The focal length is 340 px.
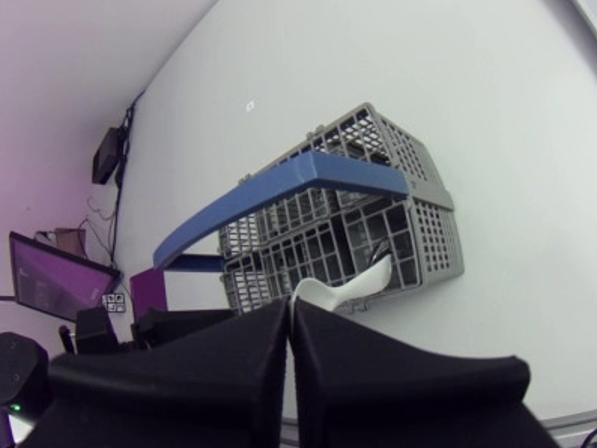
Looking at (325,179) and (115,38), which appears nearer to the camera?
(325,179)

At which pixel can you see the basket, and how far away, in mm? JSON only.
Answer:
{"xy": [339, 227], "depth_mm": 271}

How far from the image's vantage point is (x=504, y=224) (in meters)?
0.279

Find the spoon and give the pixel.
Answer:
(339, 289)

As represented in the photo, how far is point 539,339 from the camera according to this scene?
0.244 m

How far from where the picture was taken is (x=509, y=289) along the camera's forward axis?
10.68 inches

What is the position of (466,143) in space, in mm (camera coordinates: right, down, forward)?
(169, -80, 308)

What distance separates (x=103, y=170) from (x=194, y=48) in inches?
24.15

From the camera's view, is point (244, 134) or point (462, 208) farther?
point (244, 134)

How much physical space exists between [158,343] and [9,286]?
2.526 meters

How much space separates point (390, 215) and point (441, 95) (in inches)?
7.10

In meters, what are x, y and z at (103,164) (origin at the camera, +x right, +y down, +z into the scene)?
(-0.689, -0.207, 1.054)

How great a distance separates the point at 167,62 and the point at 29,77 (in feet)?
1.503

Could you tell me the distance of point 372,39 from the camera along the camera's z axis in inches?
15.32

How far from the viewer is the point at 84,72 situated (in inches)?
31.46

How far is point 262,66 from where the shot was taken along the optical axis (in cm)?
54.0

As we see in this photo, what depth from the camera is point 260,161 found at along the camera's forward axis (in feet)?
1.721

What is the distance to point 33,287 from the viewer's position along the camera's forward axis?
97.7 centimetres

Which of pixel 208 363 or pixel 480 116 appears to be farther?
pixel 480 116
